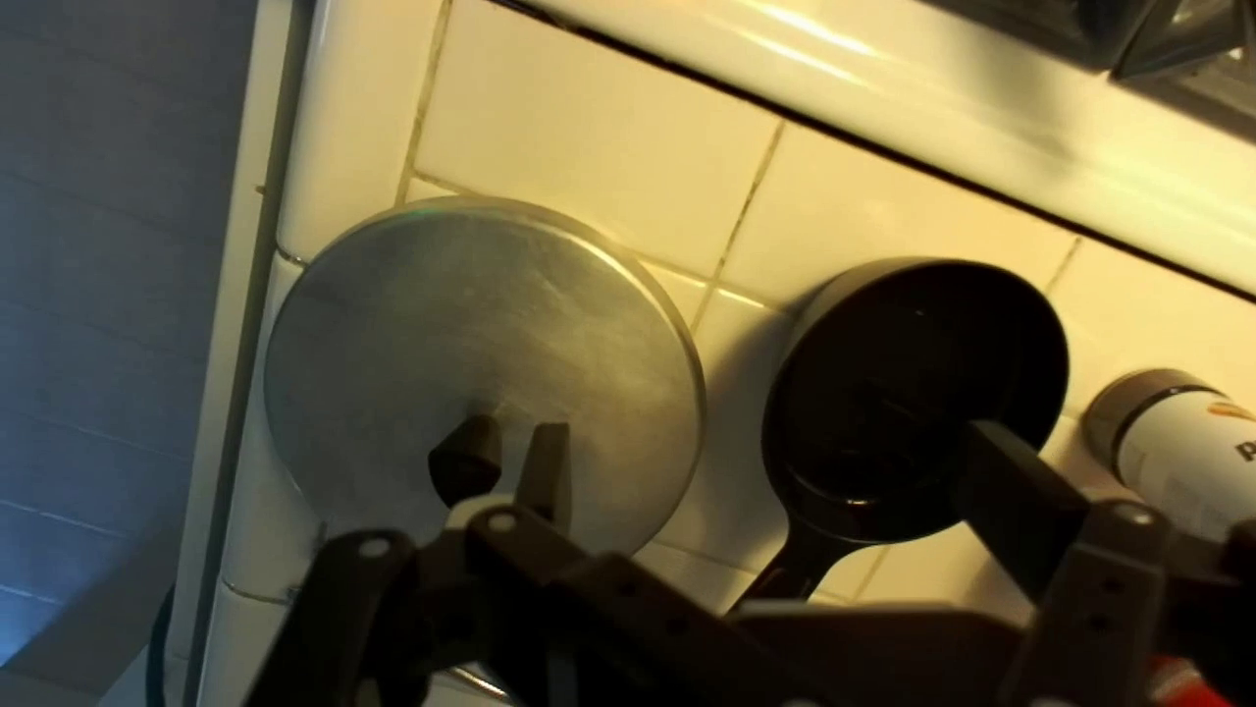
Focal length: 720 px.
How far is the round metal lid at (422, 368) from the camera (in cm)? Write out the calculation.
Actual size ≈ 14.7 cm
Edges: (266, 360), (701, 383)
Size in pixels = √((701 − 266)² + (383 − 360)²) = 436 px
Distance = focal length × actual size ÷ size in pixels = 720 × 14.7 ÷ 436 = 24.3 cm
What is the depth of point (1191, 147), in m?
0.24
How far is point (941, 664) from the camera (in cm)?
8.6
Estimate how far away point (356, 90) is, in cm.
23.0
